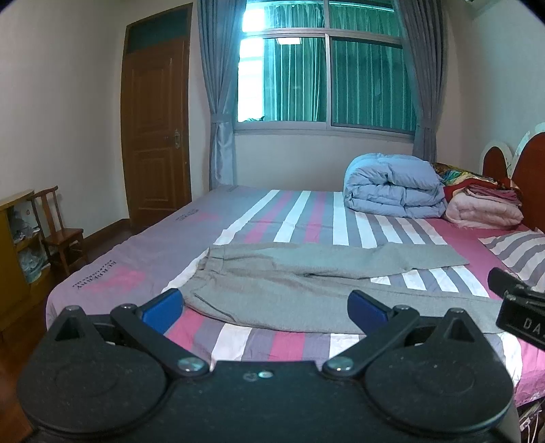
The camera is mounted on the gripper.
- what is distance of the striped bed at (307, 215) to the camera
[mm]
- 1139 mm
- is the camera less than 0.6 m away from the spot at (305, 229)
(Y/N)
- N
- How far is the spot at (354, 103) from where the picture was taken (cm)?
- 187.8 cm
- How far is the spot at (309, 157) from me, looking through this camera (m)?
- 2.030 m
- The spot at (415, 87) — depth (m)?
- 1.548 m
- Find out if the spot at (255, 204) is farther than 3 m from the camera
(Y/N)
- N
